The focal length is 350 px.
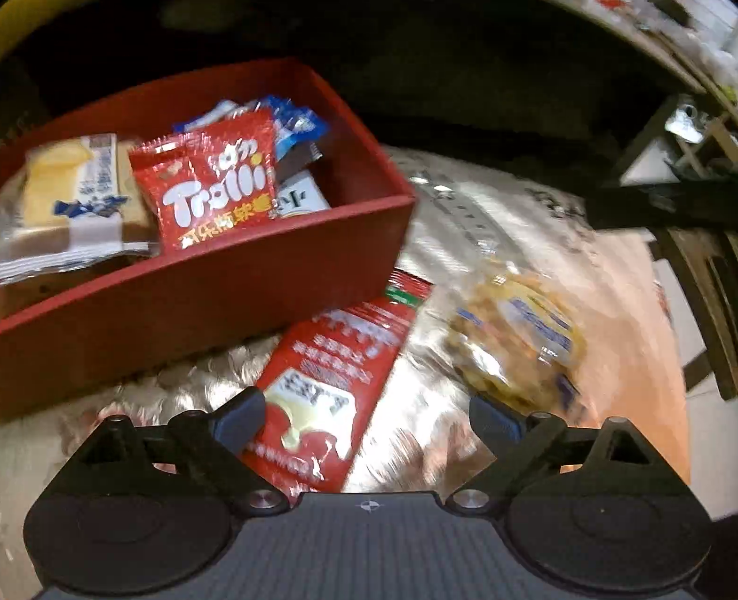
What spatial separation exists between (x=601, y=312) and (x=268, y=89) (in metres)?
0.30

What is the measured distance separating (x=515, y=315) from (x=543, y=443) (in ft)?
0.33

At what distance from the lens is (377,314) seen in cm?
18.1

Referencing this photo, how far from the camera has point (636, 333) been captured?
215mm

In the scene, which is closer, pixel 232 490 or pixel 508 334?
pixel 232 490

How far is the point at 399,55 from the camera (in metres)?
0.21

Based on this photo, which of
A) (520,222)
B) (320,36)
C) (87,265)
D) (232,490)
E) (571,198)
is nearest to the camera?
(232,490)

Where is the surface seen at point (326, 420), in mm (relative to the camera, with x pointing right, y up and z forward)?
(-19, -53, 149)

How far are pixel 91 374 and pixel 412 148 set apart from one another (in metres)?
0.29

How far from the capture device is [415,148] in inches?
11.20

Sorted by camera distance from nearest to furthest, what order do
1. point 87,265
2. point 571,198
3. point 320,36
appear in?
point 87,265 → point 320,36 → point 571,198

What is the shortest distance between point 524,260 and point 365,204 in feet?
0.49

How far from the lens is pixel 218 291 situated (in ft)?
0.42

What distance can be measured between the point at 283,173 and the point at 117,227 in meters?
0.09

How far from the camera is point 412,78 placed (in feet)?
0.77

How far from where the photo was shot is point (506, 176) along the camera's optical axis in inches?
11.27

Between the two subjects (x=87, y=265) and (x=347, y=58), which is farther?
(x=347, y=58)

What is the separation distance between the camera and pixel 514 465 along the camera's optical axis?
0.228 feet

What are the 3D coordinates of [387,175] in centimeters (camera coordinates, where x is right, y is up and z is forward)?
(0.8, 5.6, 15.1)

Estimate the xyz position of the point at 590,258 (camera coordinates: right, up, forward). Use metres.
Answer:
(0.181, 0.035, 0.245)

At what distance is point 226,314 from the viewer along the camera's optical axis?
142mm

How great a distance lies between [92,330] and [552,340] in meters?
0.21

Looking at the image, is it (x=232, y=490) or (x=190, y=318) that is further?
(x=190, y=318)
